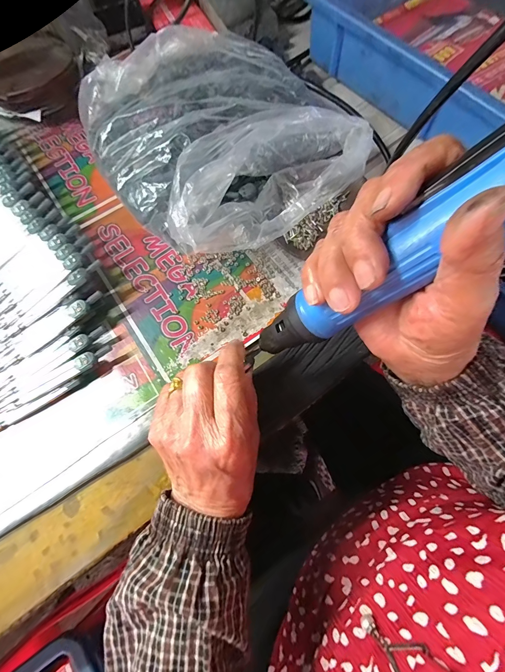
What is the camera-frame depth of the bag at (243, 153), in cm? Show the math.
Opposite edges: (148, 36), (291, 230)
True size across the line of sight ≈ 25.6 cm
Size in the image = √((291 - 148)² + (230 - 36)²) = 241 px
Focal length ≈ 320 px
Depth = focal length × true size / size in the image = 320 × 25.6 / 241 = 34.0 cm
